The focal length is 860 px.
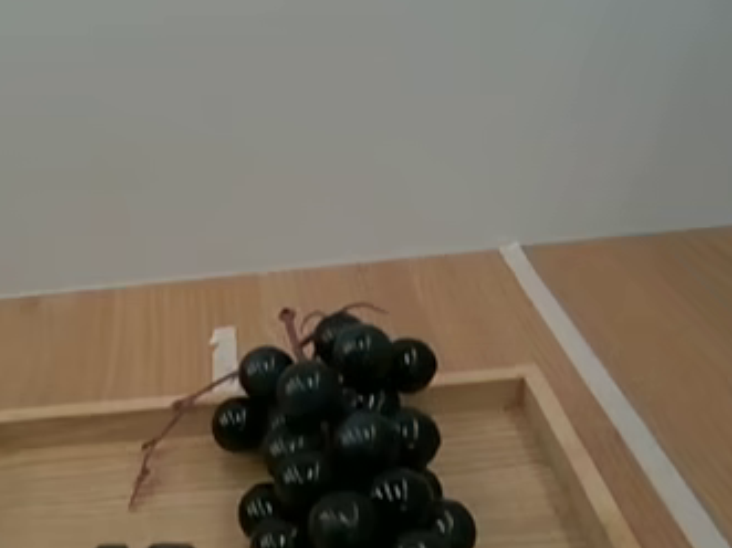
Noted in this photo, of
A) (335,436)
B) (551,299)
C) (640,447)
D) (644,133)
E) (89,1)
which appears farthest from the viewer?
(644,133)

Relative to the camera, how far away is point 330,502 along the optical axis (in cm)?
24.1

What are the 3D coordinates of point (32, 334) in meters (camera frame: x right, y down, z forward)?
(-0.177, 0.032, 0.438)

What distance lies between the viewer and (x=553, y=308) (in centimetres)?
44.9

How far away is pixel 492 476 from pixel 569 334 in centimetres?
12.1

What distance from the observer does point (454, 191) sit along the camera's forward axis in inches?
19.29

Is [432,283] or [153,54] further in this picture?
[432,283]

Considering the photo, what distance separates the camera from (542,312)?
445mm

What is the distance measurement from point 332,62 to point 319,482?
0.253 meters

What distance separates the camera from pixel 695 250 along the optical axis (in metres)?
0.498

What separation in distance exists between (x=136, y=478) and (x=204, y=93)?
0.685 ft

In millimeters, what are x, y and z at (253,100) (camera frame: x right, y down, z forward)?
(-59, -89, 448)

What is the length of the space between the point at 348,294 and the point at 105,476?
18.3 centimetres

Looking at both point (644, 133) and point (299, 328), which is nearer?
point (299, 328)

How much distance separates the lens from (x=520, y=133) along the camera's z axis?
480 mm

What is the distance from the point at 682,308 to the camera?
0.446 m

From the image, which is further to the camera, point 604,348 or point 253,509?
point 604,348

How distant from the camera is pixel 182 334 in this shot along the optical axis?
1.427ft

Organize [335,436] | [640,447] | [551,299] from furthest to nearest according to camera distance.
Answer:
1. [551,299]
2. [640,447]
3. [335,436]

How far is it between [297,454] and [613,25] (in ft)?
0.987

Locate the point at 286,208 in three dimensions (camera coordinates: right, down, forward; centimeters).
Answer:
(-4.5, -3.5, 47.9)

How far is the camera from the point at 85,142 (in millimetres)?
444

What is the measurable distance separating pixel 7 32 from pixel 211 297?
17.0 cm
